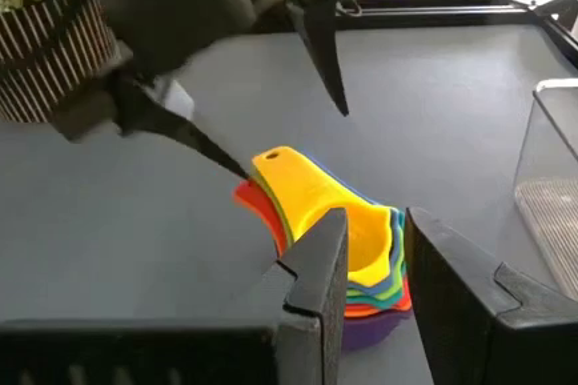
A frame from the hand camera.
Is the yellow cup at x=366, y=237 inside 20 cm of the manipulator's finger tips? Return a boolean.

true

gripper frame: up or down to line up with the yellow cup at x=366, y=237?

down

